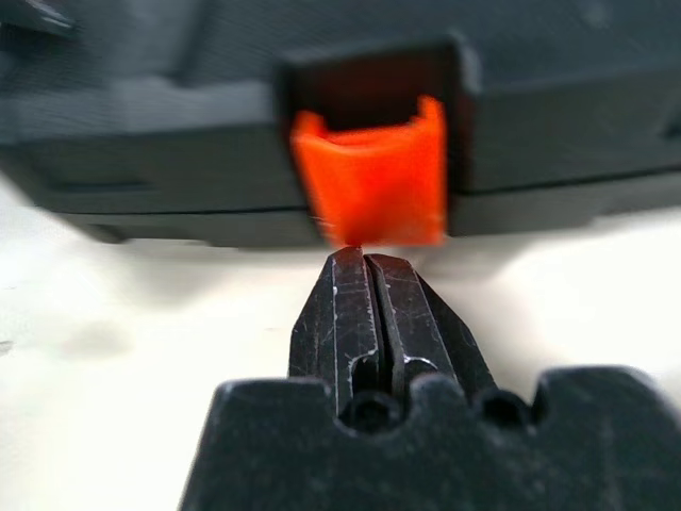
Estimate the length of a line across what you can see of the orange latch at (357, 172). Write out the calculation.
Physical size ~ 2.9 cm
Edge pixels: (302, 174), (444, 169)
Size in pixels = sqrt((444 - 302)**2 + (174 - 169)**2) = 142 px
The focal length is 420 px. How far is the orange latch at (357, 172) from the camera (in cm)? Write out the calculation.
Depth = focal length * physical size / size in pixels = 420 * 2.9 / 142 = 8.6 cm
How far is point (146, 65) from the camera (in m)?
0.086
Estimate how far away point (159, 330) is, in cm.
12.9
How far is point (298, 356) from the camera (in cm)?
6.9
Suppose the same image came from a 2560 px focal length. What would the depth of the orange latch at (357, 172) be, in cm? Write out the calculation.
Depth = focal length * physical size / size in pixels = 2560 * 2.9 / 142 = 52.3 cm
